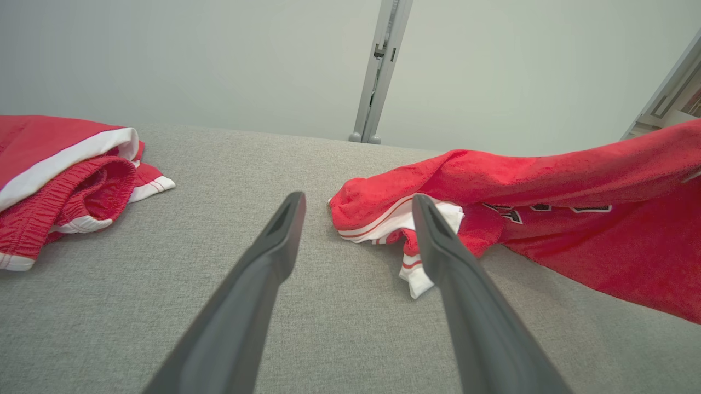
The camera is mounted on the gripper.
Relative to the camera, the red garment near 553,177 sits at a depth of 22.5 cm.
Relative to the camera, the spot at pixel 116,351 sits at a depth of 16.5 cm.
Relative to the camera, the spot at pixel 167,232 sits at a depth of 24.0 cm.
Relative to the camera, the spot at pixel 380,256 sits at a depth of 26.8 cm.
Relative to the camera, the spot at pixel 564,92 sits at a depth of 84.8 cm.
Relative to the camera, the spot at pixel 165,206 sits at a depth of 26.5 cm.
